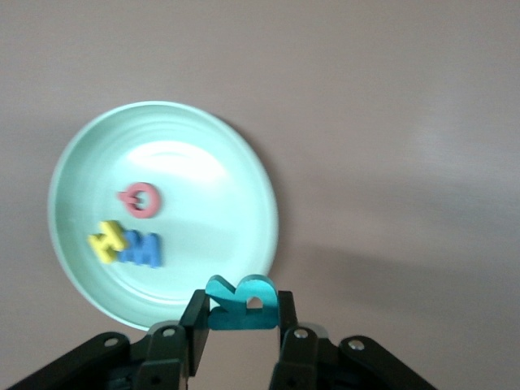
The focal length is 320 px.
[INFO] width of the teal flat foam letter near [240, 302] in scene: 2.8 cm
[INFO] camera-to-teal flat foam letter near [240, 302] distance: 14.6 cm
